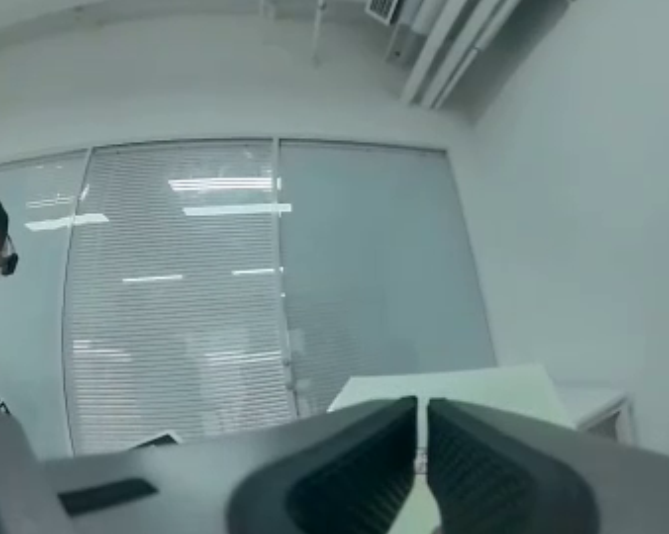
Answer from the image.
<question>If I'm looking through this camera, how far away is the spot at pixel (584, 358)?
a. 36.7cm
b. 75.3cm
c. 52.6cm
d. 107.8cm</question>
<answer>d.</answer>
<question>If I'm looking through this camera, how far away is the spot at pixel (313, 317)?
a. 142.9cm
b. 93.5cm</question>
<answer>a.</answer>
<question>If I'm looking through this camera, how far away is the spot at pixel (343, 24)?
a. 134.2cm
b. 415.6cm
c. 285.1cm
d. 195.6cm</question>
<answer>d.</answer>
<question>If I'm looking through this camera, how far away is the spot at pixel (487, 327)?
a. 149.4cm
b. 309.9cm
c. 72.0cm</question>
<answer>a.</answer>
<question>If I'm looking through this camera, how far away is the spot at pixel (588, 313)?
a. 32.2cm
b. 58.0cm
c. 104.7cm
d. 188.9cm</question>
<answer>c.</answer>
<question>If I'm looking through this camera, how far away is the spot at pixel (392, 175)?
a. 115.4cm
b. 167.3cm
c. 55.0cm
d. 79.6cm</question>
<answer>b.</answer>
